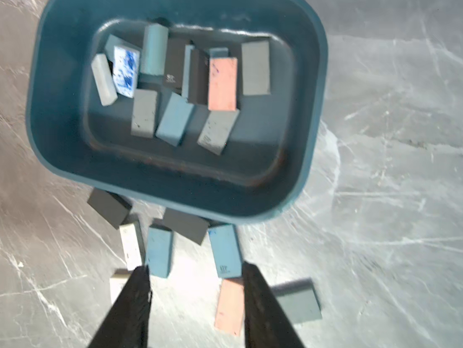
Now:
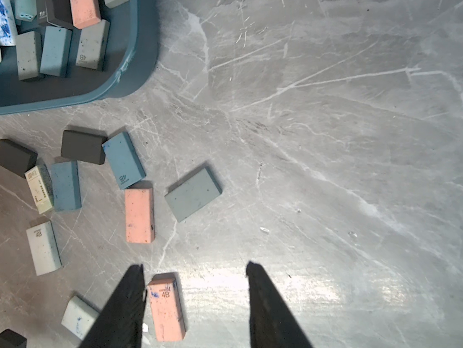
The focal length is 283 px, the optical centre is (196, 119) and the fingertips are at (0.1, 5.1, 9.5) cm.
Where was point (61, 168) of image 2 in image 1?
[159, 235]
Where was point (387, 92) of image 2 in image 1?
out of view
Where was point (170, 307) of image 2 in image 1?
out of view
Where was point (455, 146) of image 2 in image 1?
out of view
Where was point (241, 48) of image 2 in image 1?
[376, 185]
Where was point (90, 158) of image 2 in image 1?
[191, 236]
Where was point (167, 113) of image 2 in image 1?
[280, 219]
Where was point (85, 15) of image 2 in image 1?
[224, 104]
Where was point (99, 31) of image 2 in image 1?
[230, 119]
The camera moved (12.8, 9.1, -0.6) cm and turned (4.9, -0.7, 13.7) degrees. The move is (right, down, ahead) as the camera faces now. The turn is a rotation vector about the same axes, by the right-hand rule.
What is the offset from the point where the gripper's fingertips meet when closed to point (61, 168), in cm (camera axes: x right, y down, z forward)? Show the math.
Match in image 1: (159, 235)
Lens distortion: small
Corrected for the turn = (159, 235) rotated by (-4.9, 0.7, -13.7) degrees = (194, 269)
Disparity in x = 194 - 61 = 133 px
Pixels from centre = 194 - 196 = -2 px
Depth = (focal length × move right - pixels from centre × move ahead) / disparity = (283 × 12.8 - (-2) × (-0.6)) / 133 = (3622.4 - 1.2) / 133 = 3621.2 / 133 = 27.2 cm
Right of the camera ≈ -13.0 cm
Down from the camera ≈ 4.4 cm
Offset = (right, down, depth) - fingertips = (-13.0, 4.4, 27.2) - (0.1, 5.1, 9.5) = (-13.1, -0.7, 17.7) cm
Would closing now pinch that exact spot? no
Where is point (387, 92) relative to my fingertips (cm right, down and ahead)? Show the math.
Match in image 1: out of view, so can't triangulate
Estimated depth ≈ 21.0 cm
Right of the camera ≈ 14.3 cm
Down from the camera ≈ -1.9 cm
Offset = (right, down, depth) - fingertips = (14.3, -1.9, 21.0) - (0.1, 5.1, 9.5) = (14.2, -7.0, 11.5) cm
Would closing now pinch that exact spot? no
